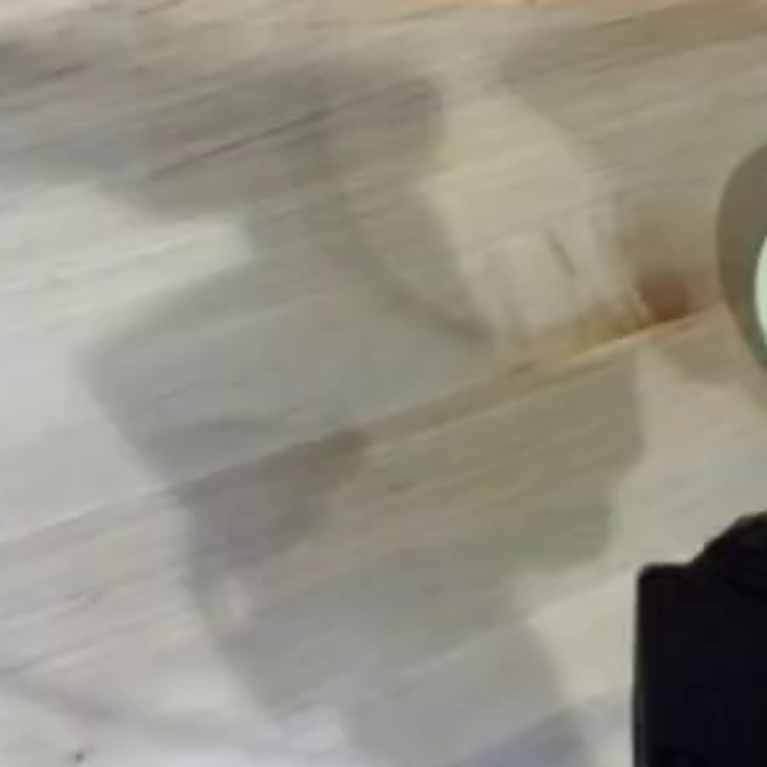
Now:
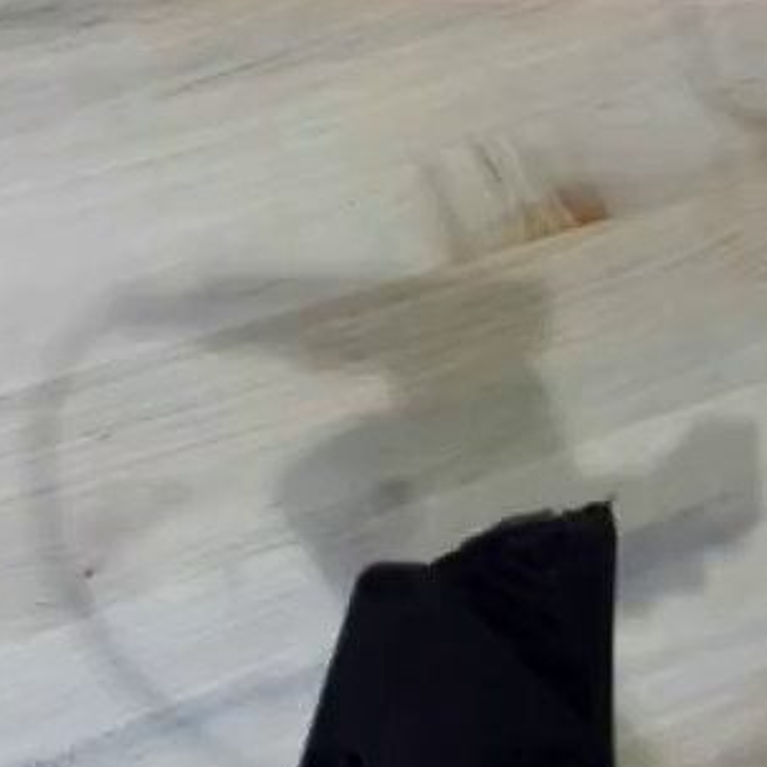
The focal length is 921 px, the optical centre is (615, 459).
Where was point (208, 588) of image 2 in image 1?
[223, 761]
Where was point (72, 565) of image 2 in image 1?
[57, 750]
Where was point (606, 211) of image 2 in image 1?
[688, 304]
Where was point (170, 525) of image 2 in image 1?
[176, 695]
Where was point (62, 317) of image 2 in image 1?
[32, 458]
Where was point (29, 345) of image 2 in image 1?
out of view
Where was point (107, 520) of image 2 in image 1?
[98, 696]
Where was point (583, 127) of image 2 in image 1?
[669, 209]
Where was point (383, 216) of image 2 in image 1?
[435, 319]
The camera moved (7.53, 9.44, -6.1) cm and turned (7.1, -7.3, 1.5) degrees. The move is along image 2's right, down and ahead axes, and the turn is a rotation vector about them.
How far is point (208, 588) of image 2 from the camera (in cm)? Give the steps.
Same point in image 1: (223, 761)
Lens distortion: small
With the camera's turn undone = (223, 761) rotated by (-7.1, 7.3, -1.5) degrees = (349, 885)
Parallax in y = 885 - 588 = 297 px
Pixels from centre = 885 - 459 = 426 px
Depth = (focal length * move down - pixels from centre * move ahead) / parallax = (921 * 9.44 - 426 * (-6.1)) / 297 = (8694.24 - (-2598.6)) / 297 = 11292.84 / 297 = 38.0 cm
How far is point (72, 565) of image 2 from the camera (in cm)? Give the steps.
Same point in image 1: (57, 750)
Lens distortion: small
With the camera's turn undone = (57, 750) rotated by (-7.1, 7.3, -1.5) degrees = (194, 870)
Parallax in y = 870 - 565 = 305 px
Pixels from centre = 870 - 459 = 411 px
Depth = (focal length * move down - pixels from centre * move ahead) / parallax = (921 * 9.44 - 411 * (-6.1)) / 305 = (8694.24 - (-2507.1)) / 305 = 11201.34 / 305 = 36.7 cm
